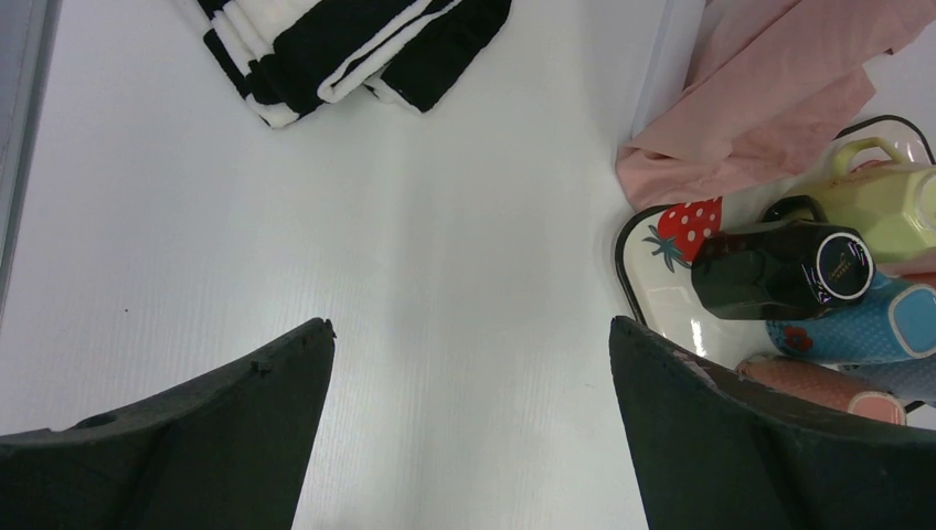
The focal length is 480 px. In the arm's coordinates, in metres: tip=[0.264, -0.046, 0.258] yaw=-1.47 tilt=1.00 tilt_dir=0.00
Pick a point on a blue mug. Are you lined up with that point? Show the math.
Blue mug: at (875, 331)
Where the gripper would land if lowered straight down: (428, 323)
Offset right in the picture: about 0.325 m
Offset up in the picture: about -0.010 m
Picture right, in the arm's axes = (cos(yaw), sin(yaw)) = (cos(-1.47), sin(-1.47)) = (0.101, -0.995)
Picture up, in the arm's axes = (-sin(yaw), cos(yaw)) = (0.995, 0.101)
Move = offset right * picture right + offset up * picture up = 0.325 * (0.101, -0.995) + (-0.010) * (0.995, 0.101) = (0.023, -0.324) m
Goal = tip + move = (0.264, -0.046) + (0.023, -0.324) = (0.287, -0.370) m
Distance to move = sqrt(0.023^2 + (-0.324)^2) = 0.325 m
Lined up (within 0.02 m)? 0.325 >= 0.02, so no
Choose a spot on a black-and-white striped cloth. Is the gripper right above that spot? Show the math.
Black-and-white striped cloth: at (300, 50)
Where the gripper would land if lowered straight down: (428, 323)
Offset right in the picture: about -0.095 m
Offset up in the picture: about 0.195 m
Picture right, in the arm's axes = (cos(yaw), sin(yaw)) = (cos(-1.47), sin(-1.47)) = (0.101, -0.995)
Picture up, in the arm's axes = (-sin(yaw), cos(yaw)) = (0.995, 0.101)
Move = offset right * picture right + offset up * picture up = -0.095 * (0.101, -0.995) + 0.195 * (0.995, 0.101) = (0.184, 0.114) m
Goal = tip + move = (0.264, -0.046) + (0.184, 0.114) = (0.448, 0.068) m
Distance to move = sqrt(0.184^2 + 0.114^2) = 0.216 m
Lined up (within 0.02 m)? 0.216 >= 0.02, so no
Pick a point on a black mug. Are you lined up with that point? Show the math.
Black mug: at (782, 269)
Where the gripper would land if lowered straight down: (428, 323)
Offset right in the picture: about 0.247 m
Offset up in the picture: about 0.035 m
Picture right, in the arm's axes = (cos(yaw), sin(yaw)) = (cos(-1.47), sin(-1.47)) = (0.101, -0.995)
Picture up, in the arm's axes = (-sin(yaw), cos(yaw)) = (0.995, 0.101)
Move = offset right * picture right + offset up * picture up = 0.247 * (0.101, -0.995) + 0.035 * (0.995, 0.101) = (0.060, -0.242) m
Goal = tip + move = (0.264, -0.046) + (0.060, -0.242) = (0.324, -0.288) m
Distance to move = sqrt(0.060^2 + (-0.242)^2) = 0.249 m
Lined up (within 0.02 m)? 0.249 >= 0.02, so no
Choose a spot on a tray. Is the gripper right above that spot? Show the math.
Tray: at (723, 341)
Where the gripper would land if lowered straight down: (428, 323)
Offset right in the picture: about 0.265 m
Offset up in the picture: about -0.019 m
Picture right, in the arm's axes = (cos(yaw), sin(yaw)) = (cos(-1.47), sin(-1.47)) = (0.101, -0.995)
Picture up, in the arm's axes = (-sin(yaw), cos(yaw)) = (0.995, 0.101)
Move = offset right * picture right + offset up * picture up = 0.265 * (0.101, -0.995) + (-0.019) * (0.995, 0.101) = (0.008, -0.266) m
Goal = tip + move = (0.264, -0.046) + (0.008, -0.266) = (0.272, -0.312) m
Distance to move = sqrt(0.008^2 + (-0.266)^2) = 0.266 m
Lined up (within 0.02 m)? 0.266 >= 0.02, so no
